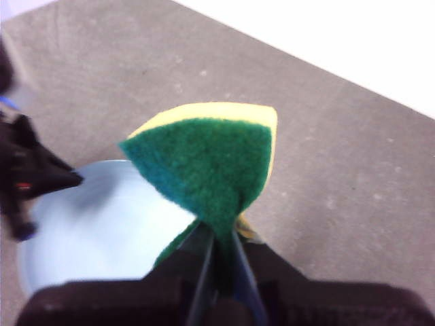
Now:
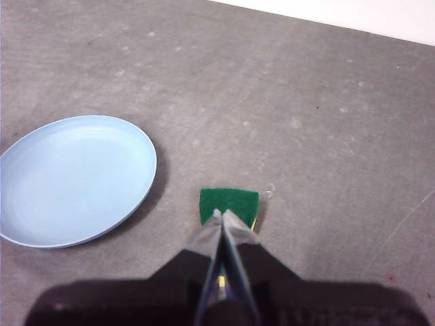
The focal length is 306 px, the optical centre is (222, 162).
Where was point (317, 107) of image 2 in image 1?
[353, 188]
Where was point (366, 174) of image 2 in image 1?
[391, 274]
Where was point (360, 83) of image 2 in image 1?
[397, 168]
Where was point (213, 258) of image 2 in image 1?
on the gripper
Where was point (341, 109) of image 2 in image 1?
[375, 195]
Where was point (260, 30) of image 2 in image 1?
[308, 86]
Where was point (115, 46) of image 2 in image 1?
[168, 81]
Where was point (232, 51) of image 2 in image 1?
[278, 108]
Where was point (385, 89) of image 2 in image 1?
[420, 180]
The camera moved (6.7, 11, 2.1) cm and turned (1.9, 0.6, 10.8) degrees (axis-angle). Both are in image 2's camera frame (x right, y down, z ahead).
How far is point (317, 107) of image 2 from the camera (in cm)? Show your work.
In image 1: (353, 188)
Lens distortion: small
Corrected for the turn = (353, 188) rotated by (-1.9, -0.6, -10.8) degrees = (353, 173)
Shift in y = 173 - 107 = 66 px
Pixels from centre = 173 - 162 = 11 px
Depth = (focal length * move down - pixels from centre * move ahead) / shift = (306 * 11 - 11 * 2.1) / 66 = (3366 - 23.1) / 66 = 3342.9 / 66 = 50.6 cm
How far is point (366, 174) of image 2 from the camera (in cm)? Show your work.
In image 1: (391, 274)
Lens distortion: small
Corrected for the turn = (391, 274) rotated by (-1.9, -0.6, -10.8) degrees = (408, 251)
Shift in y = 251 - 174 = 77 px
Pixels from centre = 251 - 162 = 89 px
Depth = (focal length * move down - pixels from centre * move ahead) / shift = (306 * 11 - 89 * 2.1) / 77 = (3366 - 186.9) / 77 = 3179.1 / 77 = 41.3 cm
